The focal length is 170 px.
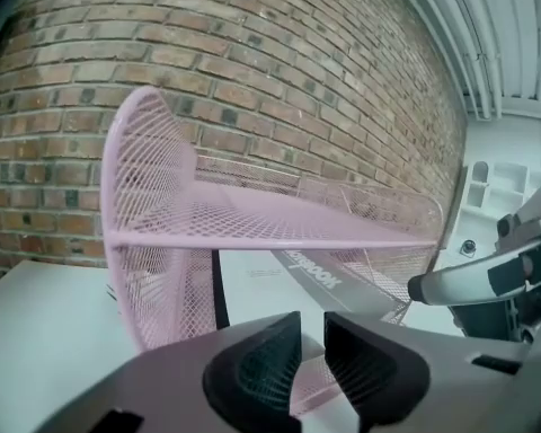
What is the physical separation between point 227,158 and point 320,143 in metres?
0.291

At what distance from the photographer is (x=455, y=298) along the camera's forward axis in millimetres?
62

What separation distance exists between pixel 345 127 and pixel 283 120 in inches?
9.50

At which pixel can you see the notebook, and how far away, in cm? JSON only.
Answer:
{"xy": [284, 279], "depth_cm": 17.1}

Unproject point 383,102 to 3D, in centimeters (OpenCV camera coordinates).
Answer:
(45.9, -51.5, 56.0)

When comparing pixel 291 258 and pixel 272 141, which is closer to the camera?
pixel 291 258

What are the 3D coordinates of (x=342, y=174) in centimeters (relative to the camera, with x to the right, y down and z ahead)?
(25.3, -15.8, 57.2)

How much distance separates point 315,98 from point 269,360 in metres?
0.600

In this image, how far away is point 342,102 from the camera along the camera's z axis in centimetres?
49.4

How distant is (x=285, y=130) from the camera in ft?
1.501

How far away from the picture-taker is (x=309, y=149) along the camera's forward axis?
1.641 feet

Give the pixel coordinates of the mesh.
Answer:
(160, 226)

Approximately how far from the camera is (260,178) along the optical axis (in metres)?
0.468

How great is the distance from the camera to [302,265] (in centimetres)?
20.7

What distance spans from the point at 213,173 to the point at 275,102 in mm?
251

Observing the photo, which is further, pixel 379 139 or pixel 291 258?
pixel 379 139

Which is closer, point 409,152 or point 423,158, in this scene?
point 409,152

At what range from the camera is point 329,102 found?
1.572ft

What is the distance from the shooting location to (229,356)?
0.188 feet
